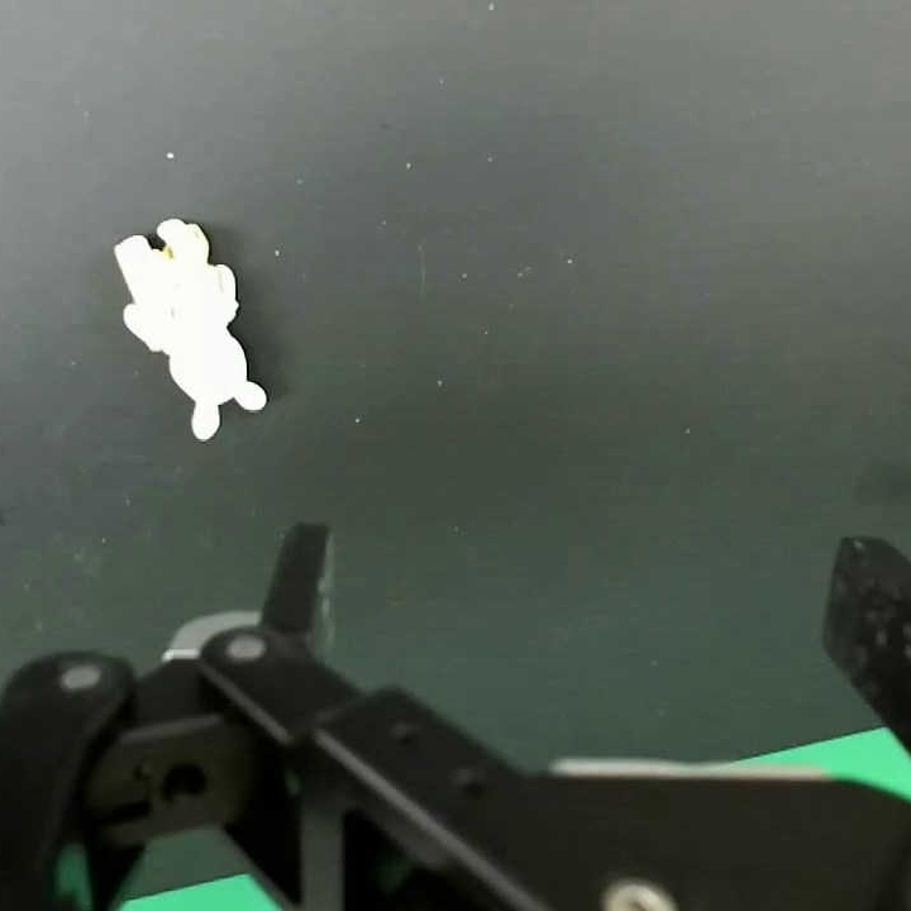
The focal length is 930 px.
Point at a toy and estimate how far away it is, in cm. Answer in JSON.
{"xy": [184, 289], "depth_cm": 40.1}
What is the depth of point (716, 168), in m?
0.421
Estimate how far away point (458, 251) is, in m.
0.431
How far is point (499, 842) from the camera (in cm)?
7.7
